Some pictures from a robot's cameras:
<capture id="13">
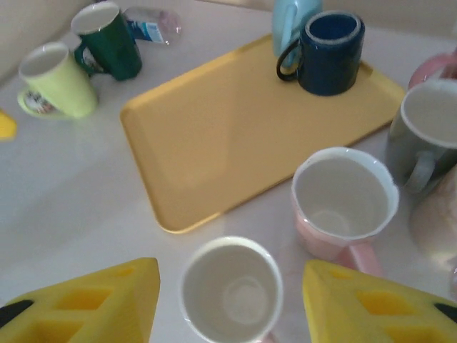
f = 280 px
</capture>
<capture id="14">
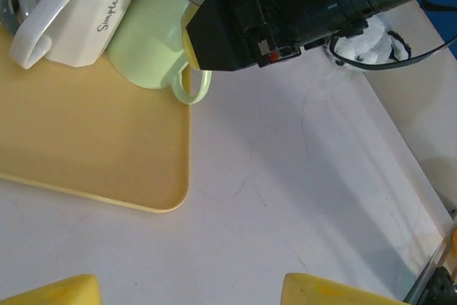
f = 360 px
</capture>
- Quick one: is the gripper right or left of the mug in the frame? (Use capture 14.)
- Right
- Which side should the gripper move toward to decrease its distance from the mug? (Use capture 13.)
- Right
